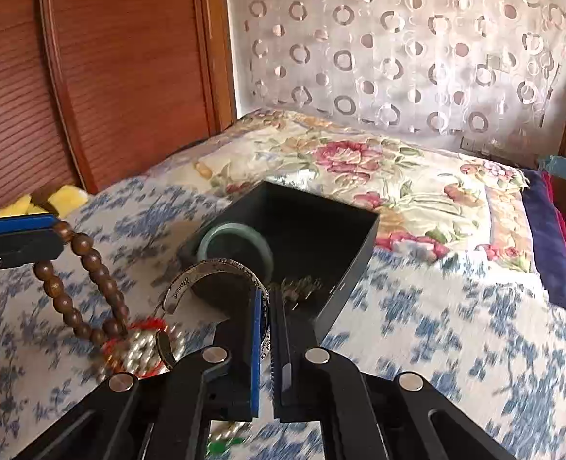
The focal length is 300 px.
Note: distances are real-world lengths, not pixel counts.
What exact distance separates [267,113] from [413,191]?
831 millimetres

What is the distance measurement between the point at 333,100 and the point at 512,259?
1680 mm

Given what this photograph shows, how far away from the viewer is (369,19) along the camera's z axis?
150.2cm

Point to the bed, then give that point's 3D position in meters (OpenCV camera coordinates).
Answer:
[436, 332], at (0.130, 0.086, 0.220)

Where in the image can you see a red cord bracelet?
(142, 343)

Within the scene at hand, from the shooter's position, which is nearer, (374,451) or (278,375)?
(374,451)

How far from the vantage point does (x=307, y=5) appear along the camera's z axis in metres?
1.60

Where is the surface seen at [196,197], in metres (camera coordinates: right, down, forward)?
(-0.117, -0.044, 0.391)

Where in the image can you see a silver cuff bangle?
[189,278]

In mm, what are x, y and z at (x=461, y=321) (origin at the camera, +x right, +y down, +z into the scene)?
(160, 82, 223)

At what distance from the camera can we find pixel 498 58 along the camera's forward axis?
1247 mm

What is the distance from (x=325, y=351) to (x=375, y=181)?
958 millimetres

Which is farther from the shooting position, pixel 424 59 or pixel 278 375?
pixel 424 59

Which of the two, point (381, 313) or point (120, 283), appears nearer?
point (381, 313)

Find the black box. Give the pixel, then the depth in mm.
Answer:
[343, 254], 281 mm

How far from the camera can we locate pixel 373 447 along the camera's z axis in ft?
0.16

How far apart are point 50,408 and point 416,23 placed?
2.14 meters

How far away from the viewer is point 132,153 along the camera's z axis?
3.247ft

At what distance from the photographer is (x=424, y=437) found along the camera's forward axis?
5.0 cm

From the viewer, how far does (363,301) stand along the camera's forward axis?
0.25 metres

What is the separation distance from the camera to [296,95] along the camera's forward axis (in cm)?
206.4
